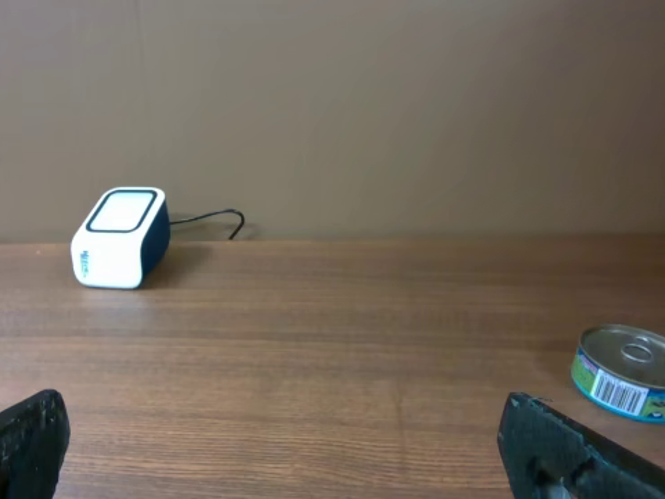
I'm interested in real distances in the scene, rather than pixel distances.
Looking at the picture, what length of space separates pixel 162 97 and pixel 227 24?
125mm

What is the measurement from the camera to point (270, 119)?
58.5cm

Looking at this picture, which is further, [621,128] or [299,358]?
[621,128]

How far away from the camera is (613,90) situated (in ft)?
1.94

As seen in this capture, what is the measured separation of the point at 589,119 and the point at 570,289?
0.23 m

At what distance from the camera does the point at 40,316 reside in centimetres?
45.5

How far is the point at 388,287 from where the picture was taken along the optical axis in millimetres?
523

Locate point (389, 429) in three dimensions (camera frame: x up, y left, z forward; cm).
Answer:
(-13.2, -4.1, 33.7)

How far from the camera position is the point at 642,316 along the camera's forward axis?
1.568 feet

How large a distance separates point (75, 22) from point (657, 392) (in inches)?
27.37

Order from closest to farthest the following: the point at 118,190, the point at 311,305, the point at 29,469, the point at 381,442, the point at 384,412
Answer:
the point at 29,469 < the point at 381,442 < the point at 384,412 < the point at 311,305 < the point at 118,190

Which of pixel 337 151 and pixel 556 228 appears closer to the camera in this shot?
pixel 337 151

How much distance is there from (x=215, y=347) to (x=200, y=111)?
32.4 cm

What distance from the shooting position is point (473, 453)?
319mm

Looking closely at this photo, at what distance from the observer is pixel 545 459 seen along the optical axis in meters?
0.08

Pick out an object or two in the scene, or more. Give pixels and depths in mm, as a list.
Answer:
- can (635,372): 354 mm

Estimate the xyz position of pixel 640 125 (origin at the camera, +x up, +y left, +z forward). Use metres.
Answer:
(0.157, -0.387, 0.609)

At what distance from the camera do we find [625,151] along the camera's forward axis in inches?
24.47
